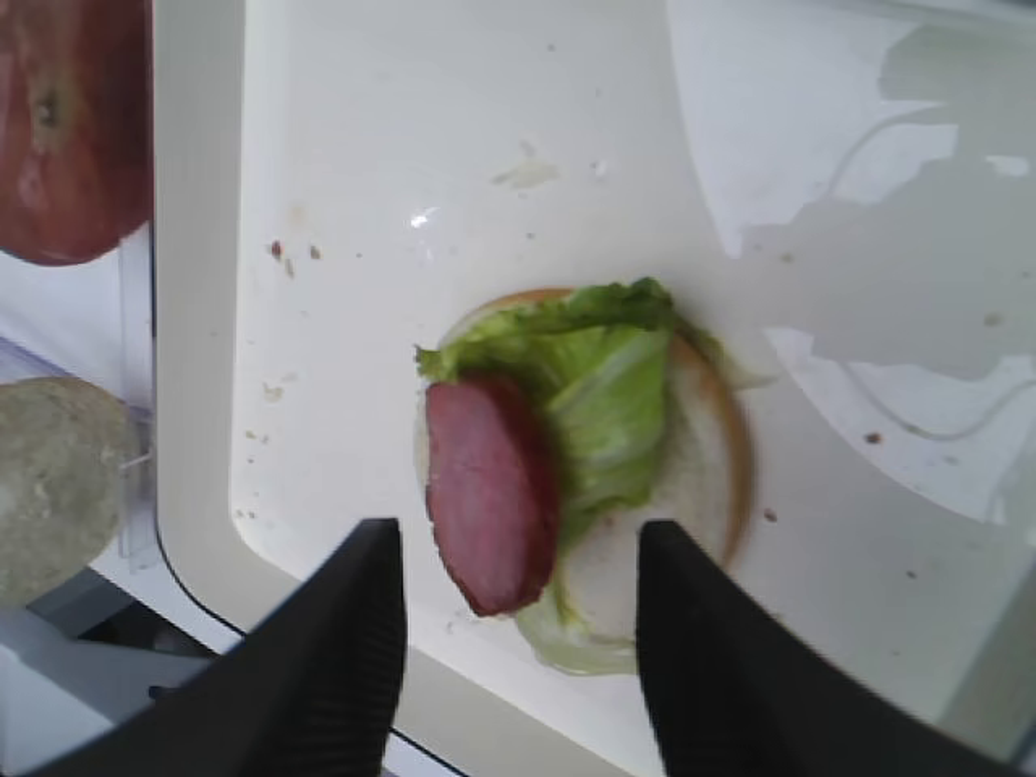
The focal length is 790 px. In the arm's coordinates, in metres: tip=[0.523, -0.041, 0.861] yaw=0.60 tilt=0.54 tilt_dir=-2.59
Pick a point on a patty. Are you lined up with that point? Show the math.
Patty: at (489, 491)
Going straight down, the gripper lands at: (653, 406)
Offset right in the image ≈ -0.033 m
Offset up in the image ≈ -0.023 m
Image right, in the arm's axes = (cos(yaw), sin(yaw)) = (cos(0.60), sin(0.60)) = (0.825, 0.565)
Image up, in the arm's axes = (-sin(yaw), cos(yaw)) = (-0.565, 0.825)
Move = offset right * image right + offset up * image up = -0.033 * (0.825, 0.565) + (-0.023) * (-0.565, 0.825) = (-0.014, -0.038) m
Goal = tip + move = (0.523, -0.041) + (-0.014, -0.038) = (0.509, -0.079) m
Length of the move = sqrt((-0.014)^2 + (-0.038)^2) = 0.040 m
Lined up (within 0.02 m)? 0.040 >= 0.02, so no
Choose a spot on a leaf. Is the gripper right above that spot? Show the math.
Leaf: at (607, 381)
Going straight down, the gripper lands at: (653, 406)
Offset right in the image ≈ -0.009 m
Offset up in the image ≈ 0.006 m
Image right, in the arm's axes = (cos(yaw), sin(yaw)) = (cos(0.60), sin(0.60)) = (0.825, 0.565)
Image up, in the arm's axes = (-sin(yaw), cos(yaw)) = (-0.565, 0.825)
Move = offset right * image right + offset up * image up = -0.009 * (0.825, 0.565) + 0.006 * (-0.565, 0.825) = (-0.011, 0.000) m
Goal = tip + move = (0.523, -0.041) + (-0.011, 0.000) = (0.512, -0.041) m
Length of the move = sqrt((-0.011)^2 + 0.000^2) = 0.011 m
Lined up (within 0.02 m)? 0.011 < 0.02, so yes
